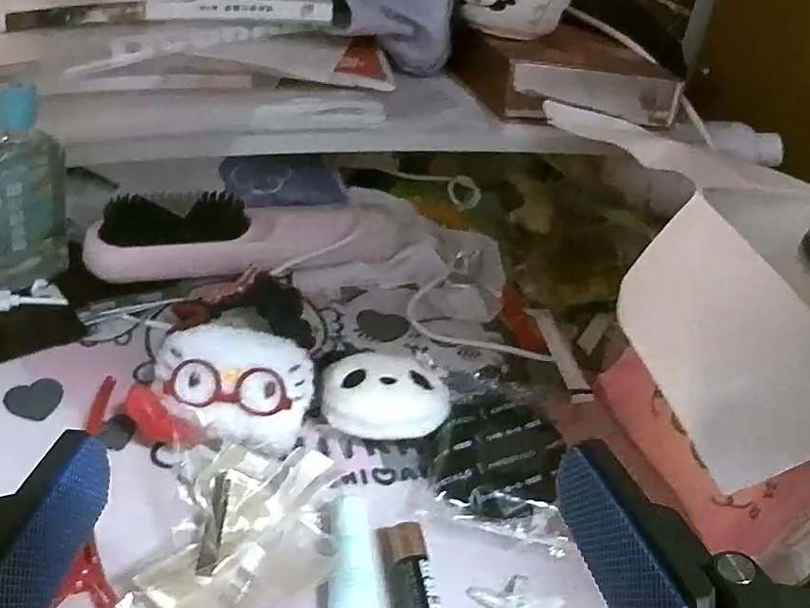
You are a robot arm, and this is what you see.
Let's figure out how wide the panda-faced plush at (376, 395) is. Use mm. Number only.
38

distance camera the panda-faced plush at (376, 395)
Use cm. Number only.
24.7

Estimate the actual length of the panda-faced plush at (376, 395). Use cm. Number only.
5.8

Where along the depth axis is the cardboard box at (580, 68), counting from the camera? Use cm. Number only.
36.4

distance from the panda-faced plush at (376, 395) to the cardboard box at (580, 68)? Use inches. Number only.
11.0

